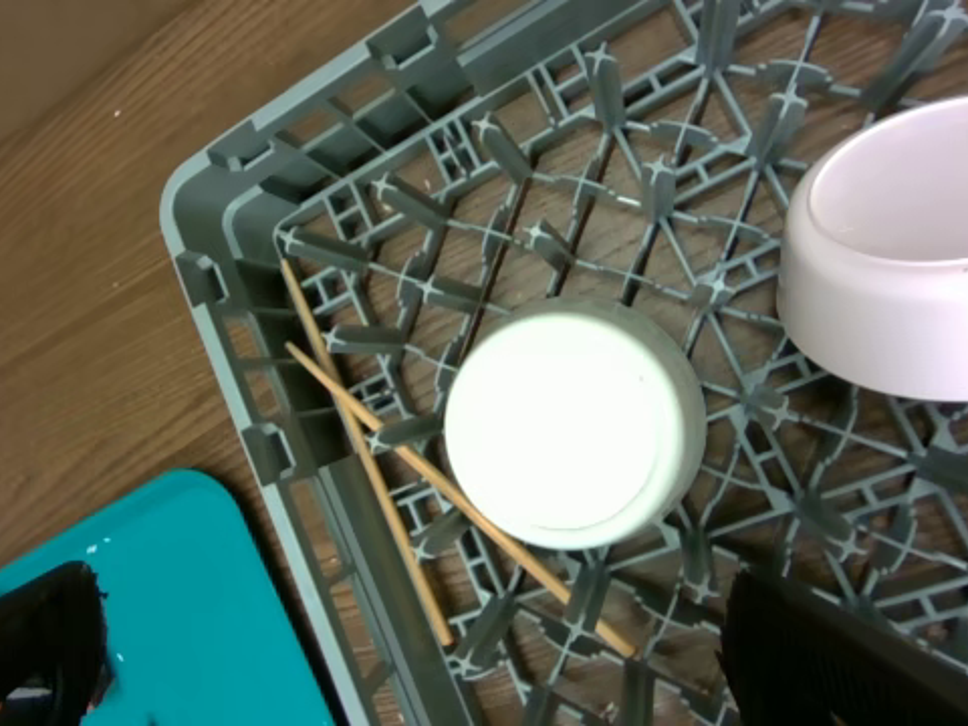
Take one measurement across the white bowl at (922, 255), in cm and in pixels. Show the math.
True size ≈ 10.1 cm
Edges: (920, 107), (920, 398)
Size in the image = 398 − 107 = 291 px
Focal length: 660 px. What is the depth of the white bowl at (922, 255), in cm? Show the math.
Depth = focal length × true size ÷ size in the image = 660 × 10.1 ÷ 291 = 22.9 cm
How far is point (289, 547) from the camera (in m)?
0.305
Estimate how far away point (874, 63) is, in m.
0.303
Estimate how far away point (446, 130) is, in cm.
36.5
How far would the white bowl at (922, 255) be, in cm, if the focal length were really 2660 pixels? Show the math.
Depth = focal length × true size ÷ size in the image = 2660 × 10.1 ÷ 291 = 92.3 cm
